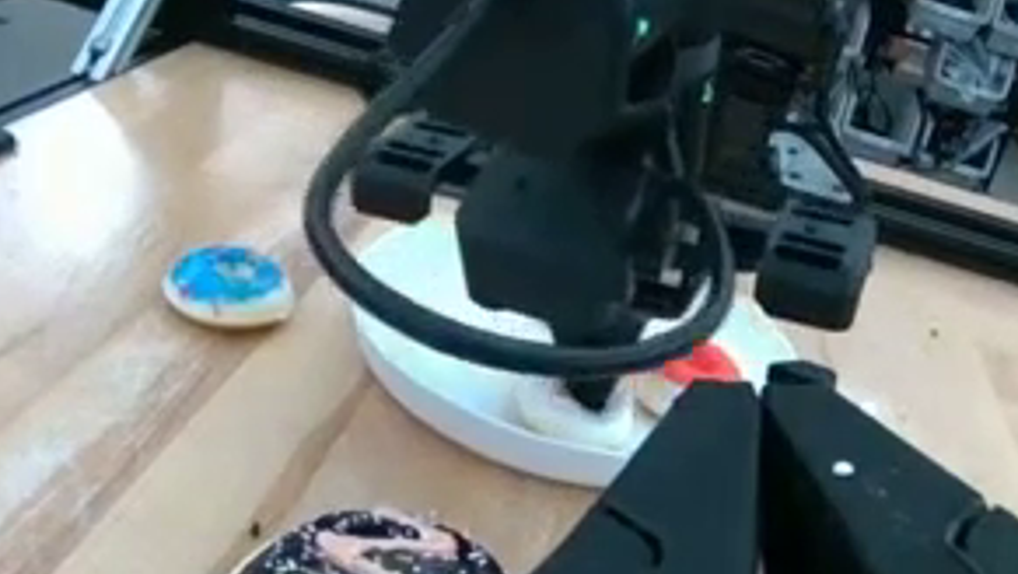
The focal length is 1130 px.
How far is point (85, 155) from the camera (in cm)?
53.1
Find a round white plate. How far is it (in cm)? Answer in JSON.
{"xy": [453, 393], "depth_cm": 41.6}
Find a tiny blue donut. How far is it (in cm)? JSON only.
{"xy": [229, 292], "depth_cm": 44.0}
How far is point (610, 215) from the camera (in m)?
0.323
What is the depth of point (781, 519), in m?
0.087
